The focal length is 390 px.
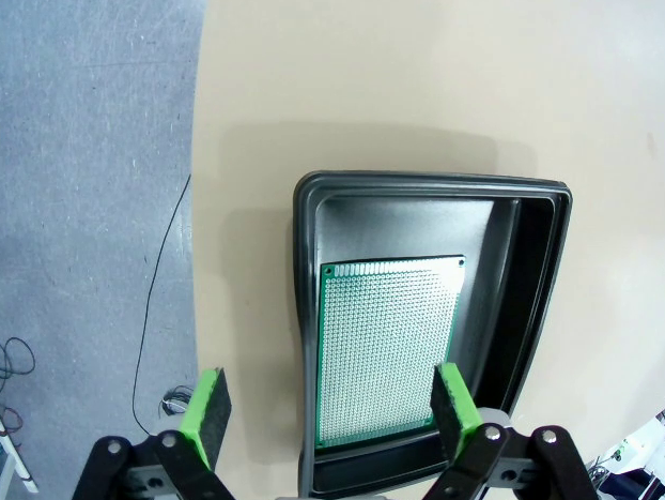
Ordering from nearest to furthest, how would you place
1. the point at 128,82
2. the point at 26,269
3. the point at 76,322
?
the point at 128,82
the point at 26,269
the point at 76,322

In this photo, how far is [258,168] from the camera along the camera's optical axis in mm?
155

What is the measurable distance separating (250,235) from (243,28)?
87 mm

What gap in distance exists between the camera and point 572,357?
27.2 centimetres

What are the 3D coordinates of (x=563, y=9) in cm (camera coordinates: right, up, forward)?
(14.1, 14.7, 17.1)

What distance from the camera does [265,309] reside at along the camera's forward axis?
0.580 feet

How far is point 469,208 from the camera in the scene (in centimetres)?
19.1

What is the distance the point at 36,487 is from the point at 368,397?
1.91 metres

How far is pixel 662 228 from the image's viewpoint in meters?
0.27

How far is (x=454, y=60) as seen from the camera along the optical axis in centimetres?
16.4

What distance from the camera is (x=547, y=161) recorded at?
19.9cm

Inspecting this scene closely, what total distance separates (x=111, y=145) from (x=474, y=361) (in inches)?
38.76

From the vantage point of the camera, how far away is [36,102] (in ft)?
2.49

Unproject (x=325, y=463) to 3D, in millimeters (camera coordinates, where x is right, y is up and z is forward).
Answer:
(-4, -132, 214)

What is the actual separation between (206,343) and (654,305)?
0.43 metres

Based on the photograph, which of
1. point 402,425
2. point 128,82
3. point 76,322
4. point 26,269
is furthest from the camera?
point 76,322

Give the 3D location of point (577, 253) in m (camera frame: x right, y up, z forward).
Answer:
(0.171, -0.002, 0.232)

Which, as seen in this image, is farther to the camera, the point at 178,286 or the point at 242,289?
the point at 178,286

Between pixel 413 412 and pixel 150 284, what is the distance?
0.98 metres

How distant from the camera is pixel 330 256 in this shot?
0.576 feet

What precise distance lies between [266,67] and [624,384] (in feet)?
1.58

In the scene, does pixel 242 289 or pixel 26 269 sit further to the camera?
pixel 26 269

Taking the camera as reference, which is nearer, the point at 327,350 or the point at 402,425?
the point at 327,350
